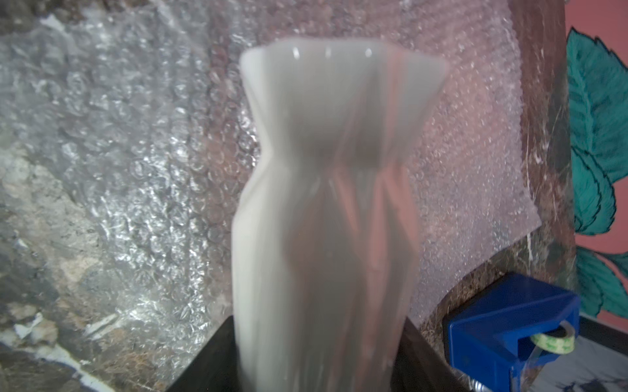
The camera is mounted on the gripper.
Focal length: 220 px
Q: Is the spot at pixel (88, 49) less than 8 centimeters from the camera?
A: No
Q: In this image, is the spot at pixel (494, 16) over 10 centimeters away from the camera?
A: Yes
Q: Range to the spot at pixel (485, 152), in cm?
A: 25.7
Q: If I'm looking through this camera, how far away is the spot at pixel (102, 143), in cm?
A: 11.5
